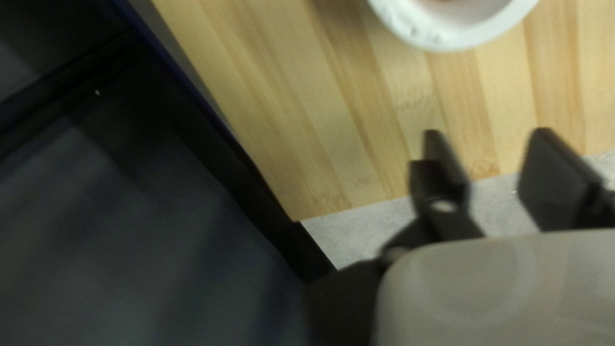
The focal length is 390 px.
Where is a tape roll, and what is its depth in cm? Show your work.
Position in the image: (442, 25)
Edge pixels: (369, 1), (538, 1)
Span in pixels = 538 − 369 = 169 px
True span ≈ 5.6 cm
Distance = focal length × true span / span in pixels = 390 × 5.6 / 169 = 12.9 cm
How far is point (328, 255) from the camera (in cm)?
51.6
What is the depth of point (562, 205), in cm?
13.2
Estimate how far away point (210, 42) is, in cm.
18.5
